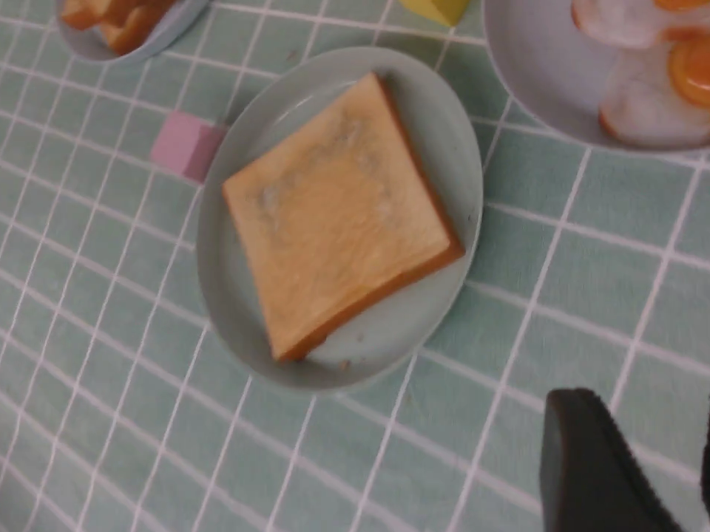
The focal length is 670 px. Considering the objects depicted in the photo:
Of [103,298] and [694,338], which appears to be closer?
[694,338]

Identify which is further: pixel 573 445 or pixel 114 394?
pixel 114 394

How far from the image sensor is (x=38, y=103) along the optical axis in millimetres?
584

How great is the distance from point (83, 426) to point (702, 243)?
40.2cm

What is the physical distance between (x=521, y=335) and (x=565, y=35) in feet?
0.493

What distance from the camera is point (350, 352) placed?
0.360m

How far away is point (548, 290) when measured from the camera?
0.310 meters

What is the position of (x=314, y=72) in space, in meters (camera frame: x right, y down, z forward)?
(-0.023, -0.113, 0.397)

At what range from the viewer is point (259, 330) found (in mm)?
395

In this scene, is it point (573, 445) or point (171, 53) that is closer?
point (573, 445)

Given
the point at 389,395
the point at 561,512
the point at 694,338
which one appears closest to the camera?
the point at 561,512

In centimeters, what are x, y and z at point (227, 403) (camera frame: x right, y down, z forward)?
(-7.6, 8.2, 40.3)

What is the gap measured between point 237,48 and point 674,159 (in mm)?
297

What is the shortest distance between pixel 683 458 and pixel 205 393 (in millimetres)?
269

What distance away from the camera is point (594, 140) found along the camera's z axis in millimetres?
301

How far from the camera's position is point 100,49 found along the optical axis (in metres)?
0.530

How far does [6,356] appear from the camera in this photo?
53.5 centimetres

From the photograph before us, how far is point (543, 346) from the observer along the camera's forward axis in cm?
30.6

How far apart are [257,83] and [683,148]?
271 millimetres

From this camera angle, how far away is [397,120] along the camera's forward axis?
0.358m

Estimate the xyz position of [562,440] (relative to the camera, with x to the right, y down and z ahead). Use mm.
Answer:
(29, 25, 94)

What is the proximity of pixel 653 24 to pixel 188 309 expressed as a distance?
1.016ft

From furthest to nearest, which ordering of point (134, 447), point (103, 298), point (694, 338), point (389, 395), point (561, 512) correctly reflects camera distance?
point (103, 298)
point (134, 447)
point (389, 395)
point (694, 338)
point (561, 512)
